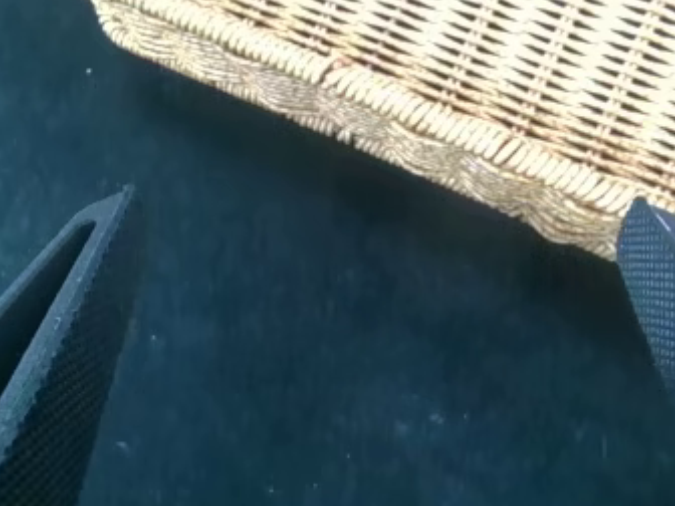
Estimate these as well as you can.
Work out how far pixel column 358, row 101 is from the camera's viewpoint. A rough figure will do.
0.19 meters
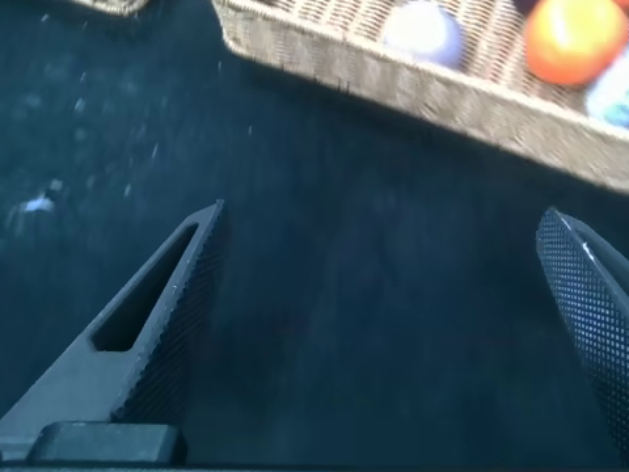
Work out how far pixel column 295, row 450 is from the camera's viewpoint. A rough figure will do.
0.30 meters
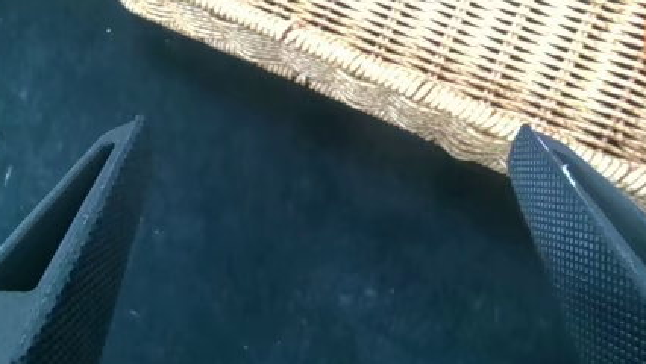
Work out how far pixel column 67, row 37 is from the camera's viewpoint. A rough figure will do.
0.27 meters
